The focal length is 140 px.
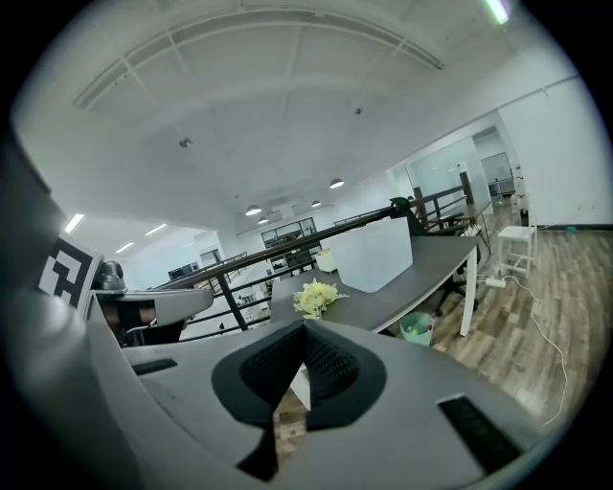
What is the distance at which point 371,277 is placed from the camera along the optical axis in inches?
20.11

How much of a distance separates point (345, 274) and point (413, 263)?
1.176 ft

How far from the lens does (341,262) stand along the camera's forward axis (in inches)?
24.87

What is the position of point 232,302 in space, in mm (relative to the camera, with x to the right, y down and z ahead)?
(-662, 508, 1144)

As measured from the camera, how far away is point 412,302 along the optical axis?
15.72 inches

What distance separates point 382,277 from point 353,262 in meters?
0.129

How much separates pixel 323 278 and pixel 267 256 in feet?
1.523

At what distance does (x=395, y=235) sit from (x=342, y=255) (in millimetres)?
237

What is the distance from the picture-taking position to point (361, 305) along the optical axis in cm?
49.2

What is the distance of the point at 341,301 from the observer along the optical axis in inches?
22.40

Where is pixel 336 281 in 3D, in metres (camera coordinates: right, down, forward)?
(0.166, 0.203, 0.783)

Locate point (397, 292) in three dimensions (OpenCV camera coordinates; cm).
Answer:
(33.7, 17.6, 47.5)

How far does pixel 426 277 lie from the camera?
1.551ft

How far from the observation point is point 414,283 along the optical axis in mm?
472

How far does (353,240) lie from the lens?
1.680 feet

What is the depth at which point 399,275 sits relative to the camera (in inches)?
22.79
